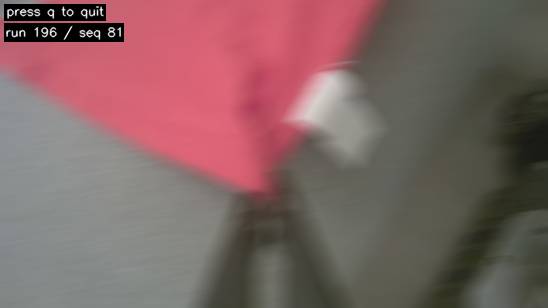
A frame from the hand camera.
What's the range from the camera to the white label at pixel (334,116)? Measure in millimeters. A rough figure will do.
roughly 116 millimeters
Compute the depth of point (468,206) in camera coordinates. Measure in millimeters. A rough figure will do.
roughly 420 millimeters
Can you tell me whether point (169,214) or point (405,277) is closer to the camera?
point (169,214)
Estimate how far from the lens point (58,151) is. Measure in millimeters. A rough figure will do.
roughly 175 millimeters
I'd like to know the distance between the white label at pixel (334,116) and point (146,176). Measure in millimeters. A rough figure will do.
roughly 121 millimeters
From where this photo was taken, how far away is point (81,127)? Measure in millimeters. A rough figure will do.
roughly 178 millimeters
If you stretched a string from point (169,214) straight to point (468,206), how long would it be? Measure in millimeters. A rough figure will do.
roughly 468 millimeters
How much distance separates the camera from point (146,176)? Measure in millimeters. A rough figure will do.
roughly 161 millimeters
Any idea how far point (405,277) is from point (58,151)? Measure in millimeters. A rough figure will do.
roughly 475 millimeters
